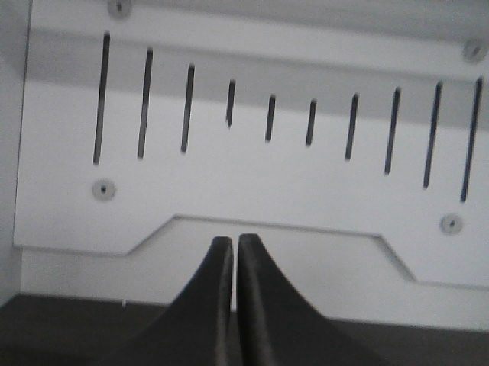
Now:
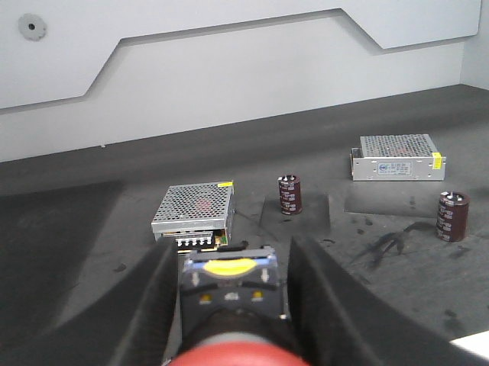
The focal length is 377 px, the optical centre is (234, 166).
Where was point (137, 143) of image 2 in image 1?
[157, 312]
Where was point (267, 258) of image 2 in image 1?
moved
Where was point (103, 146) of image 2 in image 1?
[124, 304]
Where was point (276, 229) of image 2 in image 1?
out of view
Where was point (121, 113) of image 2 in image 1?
[152, 277]
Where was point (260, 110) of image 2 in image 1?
hidden
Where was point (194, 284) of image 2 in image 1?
moved
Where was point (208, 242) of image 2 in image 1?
out of view
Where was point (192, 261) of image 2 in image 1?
moved
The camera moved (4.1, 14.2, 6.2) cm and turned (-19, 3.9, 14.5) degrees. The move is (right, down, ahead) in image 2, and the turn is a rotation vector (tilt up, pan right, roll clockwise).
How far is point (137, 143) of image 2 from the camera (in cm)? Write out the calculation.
Same point in image 1: (157, 312)
Lens distortion: small
With the camera's turn undone = (157, 312) rotated by (19, -3.9, -14.5) degrees = (158, 199)
Disparity in y = 199 - 143 = 56 px
Pixels from centre = 199 - 166 = 33 px
Depth = (focal length * move down - pixels from centre * move ahead) / disparity = (377 * 14.2 - 33 * 6.2) / 56 = (5353.4 - 204.6) / 56 = 5148.8 / 56 = 91.9 cm
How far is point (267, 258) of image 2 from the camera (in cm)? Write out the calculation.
Same point in image 1: it moved, so can't triangulate
Estimated depth ~ 11.1 cm
